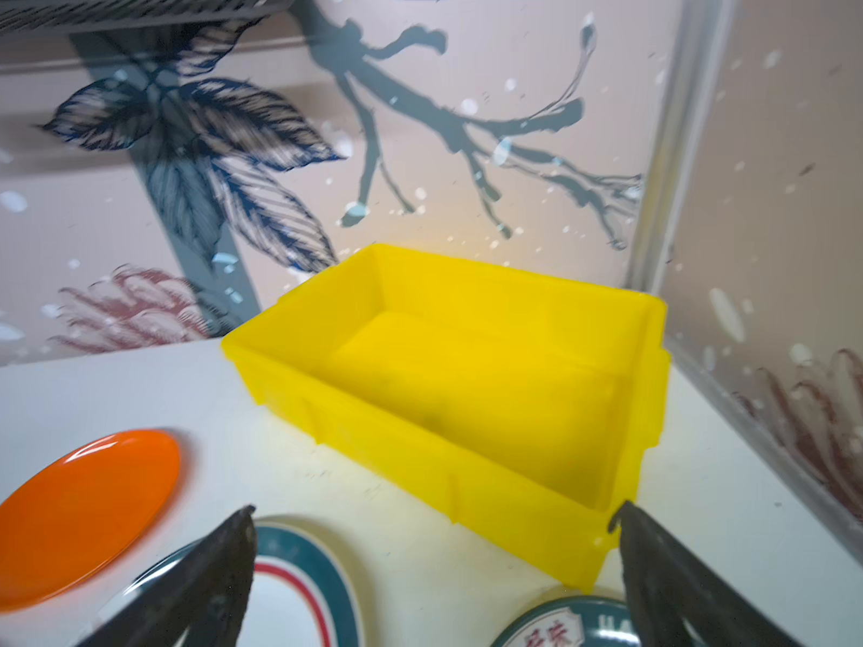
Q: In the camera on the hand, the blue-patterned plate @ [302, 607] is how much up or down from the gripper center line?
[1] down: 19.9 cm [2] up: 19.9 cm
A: [1] down: 19.9 cm
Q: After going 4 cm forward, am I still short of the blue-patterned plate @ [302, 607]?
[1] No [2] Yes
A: [2] Yes
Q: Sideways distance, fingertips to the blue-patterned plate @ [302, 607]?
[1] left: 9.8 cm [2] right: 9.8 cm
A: [1] left: 9.8 cm
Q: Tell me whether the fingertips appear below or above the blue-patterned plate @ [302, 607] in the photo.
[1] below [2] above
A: [2] above
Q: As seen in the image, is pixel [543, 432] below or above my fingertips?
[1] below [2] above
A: [2] above
